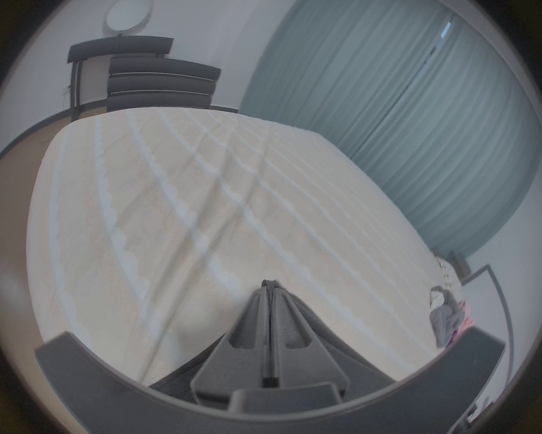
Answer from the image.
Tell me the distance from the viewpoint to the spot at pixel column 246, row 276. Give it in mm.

146 mm

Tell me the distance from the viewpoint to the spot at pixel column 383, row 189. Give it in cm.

117.2 cm

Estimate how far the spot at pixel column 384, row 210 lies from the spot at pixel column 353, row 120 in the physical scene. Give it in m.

1.059 m

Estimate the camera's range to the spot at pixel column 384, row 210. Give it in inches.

23.3 in

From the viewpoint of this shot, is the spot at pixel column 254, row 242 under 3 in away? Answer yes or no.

No

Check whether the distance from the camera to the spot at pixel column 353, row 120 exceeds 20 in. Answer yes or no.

Yes

